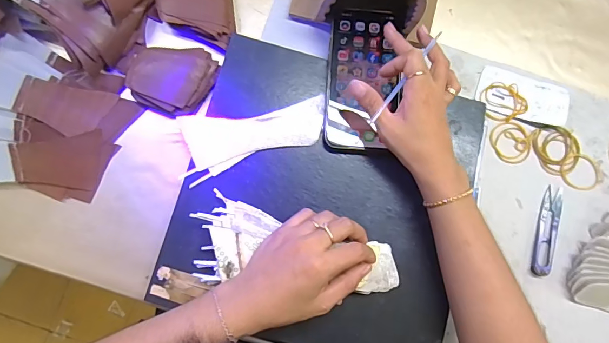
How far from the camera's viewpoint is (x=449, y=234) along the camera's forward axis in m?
0.367

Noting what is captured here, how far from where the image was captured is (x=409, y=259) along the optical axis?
0.408 m

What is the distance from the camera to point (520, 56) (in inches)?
18.27

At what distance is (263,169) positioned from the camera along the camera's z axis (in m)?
0.419

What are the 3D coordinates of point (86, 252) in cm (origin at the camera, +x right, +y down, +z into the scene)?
(-23.6, 8.8, 41.9)

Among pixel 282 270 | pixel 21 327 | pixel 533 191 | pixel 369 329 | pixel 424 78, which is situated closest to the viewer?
pixel 282 270

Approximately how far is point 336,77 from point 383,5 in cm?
10.1

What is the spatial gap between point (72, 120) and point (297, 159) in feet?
0.835

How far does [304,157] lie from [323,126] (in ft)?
0.131

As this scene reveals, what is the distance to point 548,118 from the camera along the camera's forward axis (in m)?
0.446

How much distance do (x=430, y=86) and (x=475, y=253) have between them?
0.160 metres

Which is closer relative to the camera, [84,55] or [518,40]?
[84,55]

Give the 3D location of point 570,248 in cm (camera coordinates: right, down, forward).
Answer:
(30.0, 8.6, 43.6)

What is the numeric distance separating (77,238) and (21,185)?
8.4cm

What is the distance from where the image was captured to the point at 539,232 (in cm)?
43.5

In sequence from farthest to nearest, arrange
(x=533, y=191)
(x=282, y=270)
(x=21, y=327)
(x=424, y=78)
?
(x=21, y=327) > (x=533, y=191) > (x=424, y=78) > (x=282, y=270)

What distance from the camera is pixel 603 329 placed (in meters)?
0.429

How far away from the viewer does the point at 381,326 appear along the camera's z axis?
399 millimetres

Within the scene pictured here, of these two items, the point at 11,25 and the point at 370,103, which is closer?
the point at 370,103

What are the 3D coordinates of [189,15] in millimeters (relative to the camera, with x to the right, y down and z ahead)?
(-131, -176, 437)

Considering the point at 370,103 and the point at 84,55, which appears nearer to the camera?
the point at 370,103

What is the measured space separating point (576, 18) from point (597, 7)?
3.2cm

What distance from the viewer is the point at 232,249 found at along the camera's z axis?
37.8 centimetres
